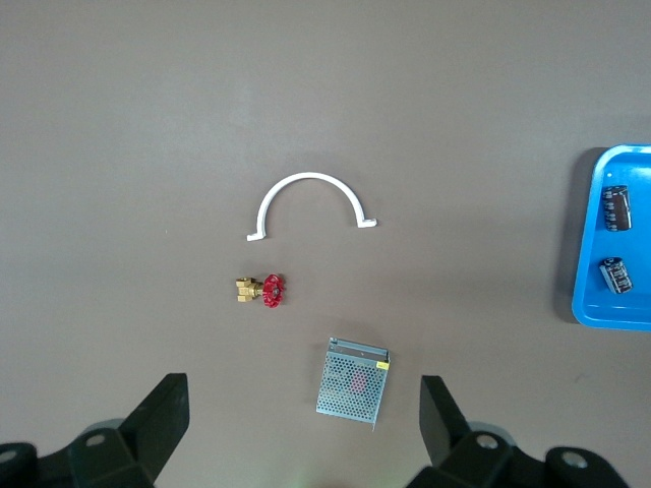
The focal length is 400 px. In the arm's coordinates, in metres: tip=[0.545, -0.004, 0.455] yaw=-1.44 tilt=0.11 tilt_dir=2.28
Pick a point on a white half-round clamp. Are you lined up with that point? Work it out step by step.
White half-round clamp: pixel (362, 223)
Spot straight below the gripper: (348, 244)
Offset right in the image ~ 0.023 m
Offset up in the image ~ 0.035 m
Image right, in the arm's axes = (cos(yaw), sin(yaw)) = (cos(-1.44), sin(-1.44)) = (0.130, -0.991)
Image up, in the arm's axes = (-sin(yaw), cos(yaw)) = (0.991, 0.130)
Move = offset right * image right + offset up * image up = 0.023 * (0.130, -0.991) + 0.035 * (0.991, 0.130) = (0.038, -0.018) m
Target = tip + move = (0.545, -0.004) + (0.038, -0.018) = (0.583, -0.022) m
Distance to move = sqrt(0.038**2 + (-0.018)**2) = 0.042 m
Lined up (within 0.02 m)? 0.042 >= 0.02, so no
